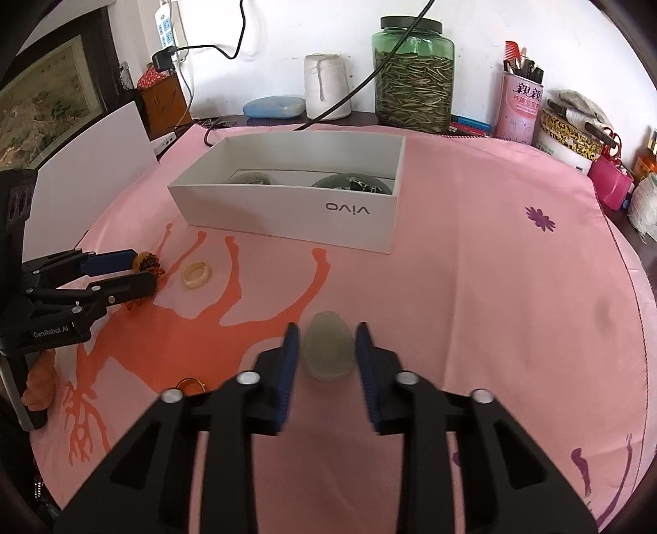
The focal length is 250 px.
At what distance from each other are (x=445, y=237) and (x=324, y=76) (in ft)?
1.029

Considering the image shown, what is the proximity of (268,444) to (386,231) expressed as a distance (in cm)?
13.4

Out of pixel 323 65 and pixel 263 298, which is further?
pixel 323 65

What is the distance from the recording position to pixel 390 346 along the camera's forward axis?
0.123 metres

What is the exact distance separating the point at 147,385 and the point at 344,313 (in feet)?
0.433

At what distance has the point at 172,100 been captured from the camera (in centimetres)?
134.6

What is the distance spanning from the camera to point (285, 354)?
0.092 metres

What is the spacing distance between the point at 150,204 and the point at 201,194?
0.153 m

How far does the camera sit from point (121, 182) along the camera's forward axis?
0.292 m

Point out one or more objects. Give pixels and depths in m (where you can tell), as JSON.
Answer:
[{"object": "pale green stone", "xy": [328, 349], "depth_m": 0.125}, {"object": "pink tin", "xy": [518, 109]}, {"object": "white box", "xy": [287, 214], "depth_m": 0.163}]

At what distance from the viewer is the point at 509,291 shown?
0.432 feet

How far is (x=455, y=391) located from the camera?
0.101 metres

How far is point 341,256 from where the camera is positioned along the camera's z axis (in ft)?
0.544

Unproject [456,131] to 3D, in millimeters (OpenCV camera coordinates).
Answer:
(189, -200, 292)

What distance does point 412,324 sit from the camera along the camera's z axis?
0.129m

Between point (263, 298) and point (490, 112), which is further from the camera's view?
point (490, 112)

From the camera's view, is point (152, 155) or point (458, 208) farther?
point (152, 155)

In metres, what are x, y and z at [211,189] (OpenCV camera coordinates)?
(-0.084, -0.058, 0.165)
